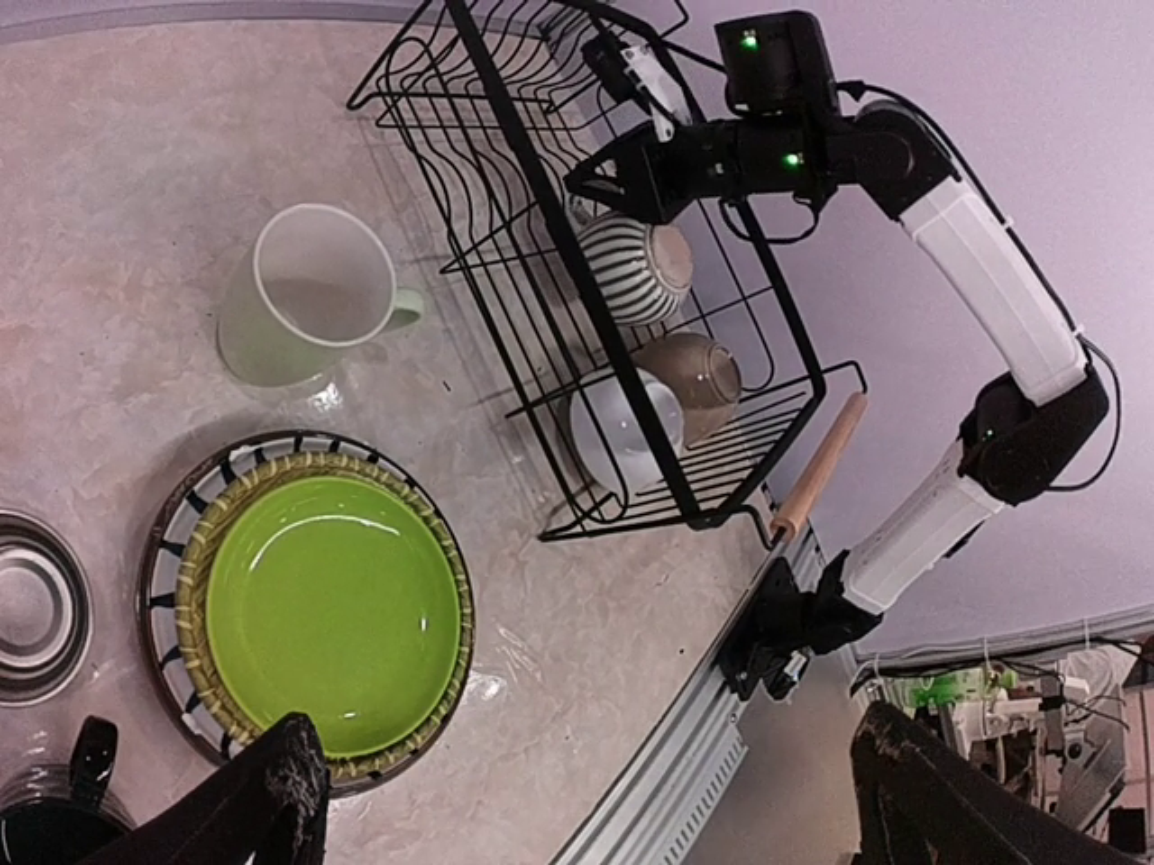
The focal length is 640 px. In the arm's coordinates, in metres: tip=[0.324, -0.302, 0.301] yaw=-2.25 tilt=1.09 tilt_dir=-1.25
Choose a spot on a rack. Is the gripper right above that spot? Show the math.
Rack: at (487, 91)
Spot straight below the gripper: (217, 686)
Offset right in the picture ~ 0.059 m
Offset up in the picture ~ 0.336 m
Picture right, in the arm's axes = (cos(yaw), sin(yaw)) = (cos(-2.25), sin(-2.25)) = (-0.628, -0.778)
Picture up, in the arm's axes = (-sin(yaw), cos(yaw)) = (0.778, -0.628)
Move = offset right * picture right + offset up * picture up = 0.059 * (-0.628, -0.778) + 0.336 * (0.778, -0.628) = (0.224, -0.257) m
New position = tip + move = (0.324, -0.302) + (0.224, -0.257) = (0.548, -0.559) m
Distance to move = sqrt(0.224**2 + (-0.257)**2) = 0.341 m
Lined up (within 0.02 m)? 0.341 >= 0.02, so no
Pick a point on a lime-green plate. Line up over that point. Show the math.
Lime-green plate: at (334, 608)
Spot straight below the gripper: (217, 686)
Offset right in the picture ~ 0.066 m
Offset up in the picture ~ 0.049 m
Picture right, in the arm's axes = (cos(yaw), sin(yaw)) = (cos(-2.25), sin(-2.25)) = (-0.628, -0.778)
Picture up, in the arm's axes = (-sin(yaw), cos(yaw)) = (0.778, -0.628)
Move = offset right * picture right + offset up * picture up = 0.066 * (-0.628, -0.778) + 0.049 * (0.778, -0.628) = (-0.003, -0.082) m
New position = tip + move = (0.324, -0.302) + (-0.003, -0.082) = (0.321, -0.384) m
Distance to move = sqrt((-0.003)**2 + (-0.082)**2) = 0.082 m
Already lined up (within 0.02 m)? 0.082 >= 0.02, so no
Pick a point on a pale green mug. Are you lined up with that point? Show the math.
Pale green mug: at (314, 289)
Spot straight below the gripper: (217, 686)
Offset right in the picture ~ 0.022 m
Offset up in the picture ~ 0.227 m
Picture right, in the arm's axes = (cos(yaw), sin(yaw)) = (cos(-2.25), sin(-2.25)) = (-0.628, -0.778)
Picture up, in the arm's axes = (-sin(yaw), cos(yaw)) = (0.778, -0.628)
Move = offset right * picture right + offset up * picture up = 0.022 * (-0.628, -0.778) + 0.227 * (0.778, -0.628) = (0.163, -0.160) m
New position = tip + move = (0.324, -0.302) + (0.163, -0.160) = (0.487, -0.462) m
Distance to move = sqrt(0.163**2 + (-0.160)**2) = 0.228 m
Lined up (within 0.02 m)? 0.228 >= 0.02, so no
